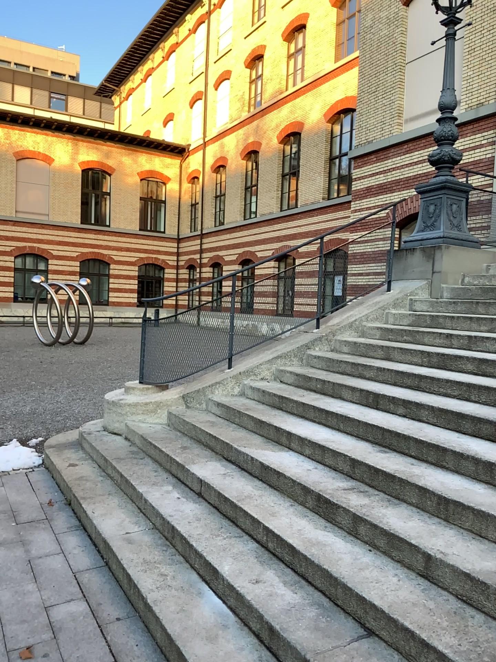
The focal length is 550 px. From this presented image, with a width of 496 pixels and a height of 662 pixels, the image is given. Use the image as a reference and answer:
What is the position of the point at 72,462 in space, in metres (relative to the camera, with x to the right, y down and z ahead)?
(-1.58, 1.26, 4.97)

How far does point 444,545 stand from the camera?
2.45 metres

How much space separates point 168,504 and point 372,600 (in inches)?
66.1

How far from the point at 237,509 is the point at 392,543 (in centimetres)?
102

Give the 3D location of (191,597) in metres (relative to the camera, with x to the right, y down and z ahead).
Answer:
(-0.28, 1.37, 2.75)

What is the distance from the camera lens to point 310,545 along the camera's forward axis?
8.93 ft

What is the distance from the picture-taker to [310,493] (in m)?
3.25

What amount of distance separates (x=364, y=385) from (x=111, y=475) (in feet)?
7.09

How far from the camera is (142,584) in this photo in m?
2.85

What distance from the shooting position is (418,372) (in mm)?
4293

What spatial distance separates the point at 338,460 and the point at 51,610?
1.86 m

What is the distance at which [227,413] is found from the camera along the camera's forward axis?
15.8ft

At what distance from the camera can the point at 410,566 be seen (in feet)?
8.18

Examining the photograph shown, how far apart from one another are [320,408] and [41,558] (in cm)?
222

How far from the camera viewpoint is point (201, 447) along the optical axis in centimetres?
445

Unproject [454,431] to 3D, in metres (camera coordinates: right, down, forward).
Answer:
(1.28, 0.66, 3.37)

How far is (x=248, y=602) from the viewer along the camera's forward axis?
2.51m
